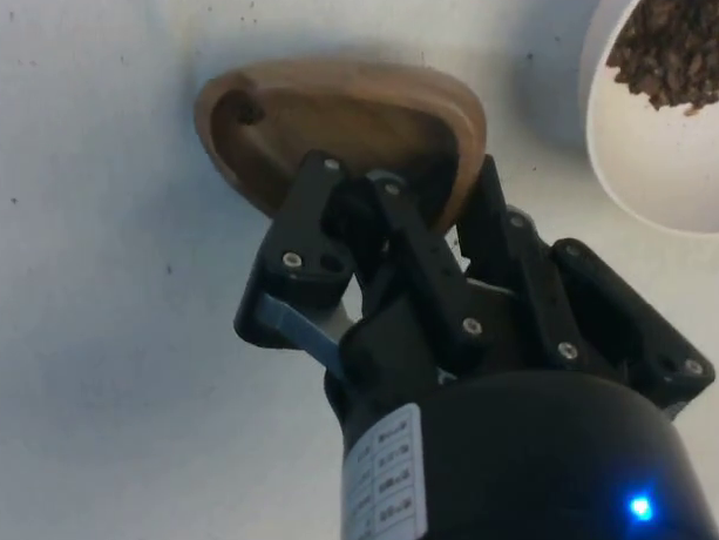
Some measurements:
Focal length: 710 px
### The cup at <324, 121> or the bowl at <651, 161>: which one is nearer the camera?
cup

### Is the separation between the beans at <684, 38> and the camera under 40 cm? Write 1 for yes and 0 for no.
1

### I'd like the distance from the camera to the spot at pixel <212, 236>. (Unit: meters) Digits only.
0.309

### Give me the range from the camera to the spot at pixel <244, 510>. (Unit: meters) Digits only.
0.435

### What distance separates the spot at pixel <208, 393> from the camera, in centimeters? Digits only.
37.0

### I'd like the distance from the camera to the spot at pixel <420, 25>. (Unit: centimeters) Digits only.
25.8

